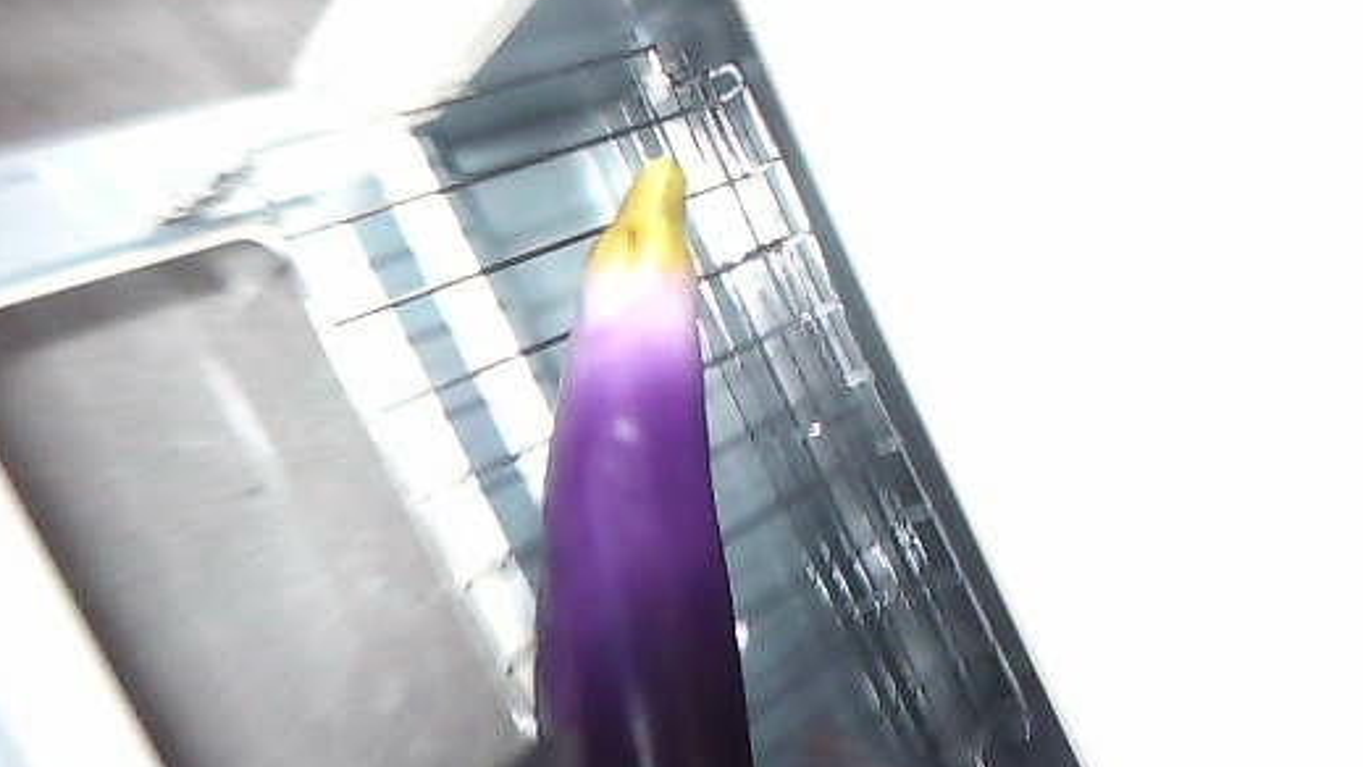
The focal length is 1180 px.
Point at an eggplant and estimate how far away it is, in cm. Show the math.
Location: (636, 668)
Opposite edges: (542, 585), (724, 564)
Size in pixels = √((724 − 542)² + (585 − 564)²) = 183 px
Actual size ≈ 4.0 cm
Depth = focal length × actual size ÷ size in pixels = 1180 × 4.0 ÷ 183 = 25.8 cm
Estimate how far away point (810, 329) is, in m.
0.403
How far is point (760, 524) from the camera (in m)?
0.398
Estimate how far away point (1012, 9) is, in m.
0.202
